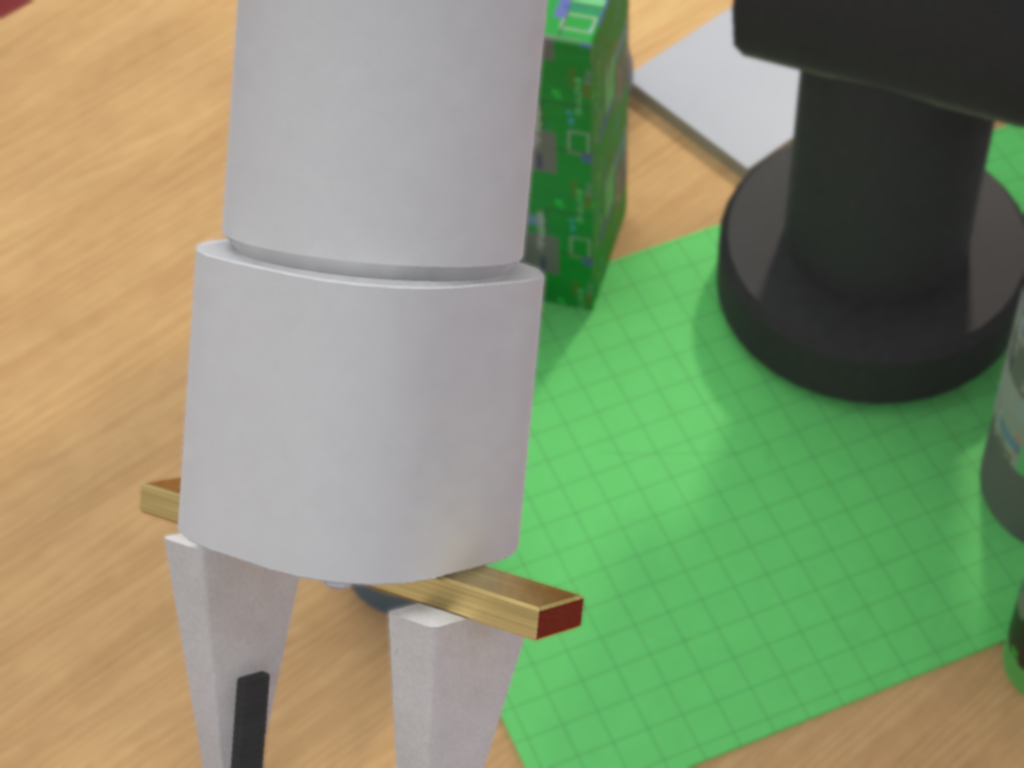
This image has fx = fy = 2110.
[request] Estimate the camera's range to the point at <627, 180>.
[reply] 39.4 inches
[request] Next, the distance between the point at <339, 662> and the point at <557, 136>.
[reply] 9.1 inches
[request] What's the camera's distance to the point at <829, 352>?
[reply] 35.0 inches
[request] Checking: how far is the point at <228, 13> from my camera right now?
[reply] 42.5 inches
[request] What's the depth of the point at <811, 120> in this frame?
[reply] 33.3 inches
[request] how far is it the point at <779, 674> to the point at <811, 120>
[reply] 8.7 inches
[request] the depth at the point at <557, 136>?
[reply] 34.1 inches
